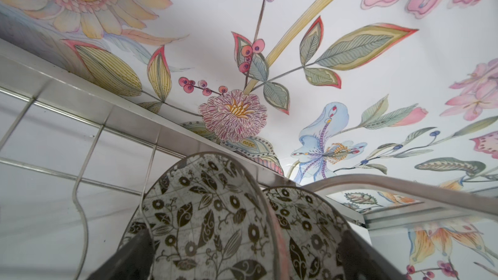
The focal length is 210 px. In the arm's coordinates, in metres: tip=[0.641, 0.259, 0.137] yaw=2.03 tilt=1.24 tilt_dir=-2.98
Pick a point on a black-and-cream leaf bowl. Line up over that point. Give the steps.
Black-and-cream leaf bowl: pixel (209, 230)
Going straight down, the gripper lands at: (242, 241)
Error right in the picture ~ 0.021 m (as if seen from straight overhead; perspective puts the point's pixel left of the landing spot)
Error up in the picture ~ 0.018 m
Picture right, in the arm's axes = (cos(yaw), sin(yaw)) = (cos(2.03), sin(2.03)) = (-0.443, 0.896)
Picture up, in the arm's axes = (-sin(yaw), cos(yaw)) = (-0.896, -0.443)
Move = error right * picture right + error up * picture up = 0.021 * (-0.443, 0.896) + 0.018 * (-0.896, -0.443) = (-0.025, 0.011) m
Target = tip + move = (0.641, 0.259) + (-0.025, 0.011) = (0.616, 0.270) m
Length of the move = sqrt((-0.025)**2 + 0.011**2) = 0.027 m
Lined up to begin with (within 0.02 m)? 0.027 >= 0.02, so no
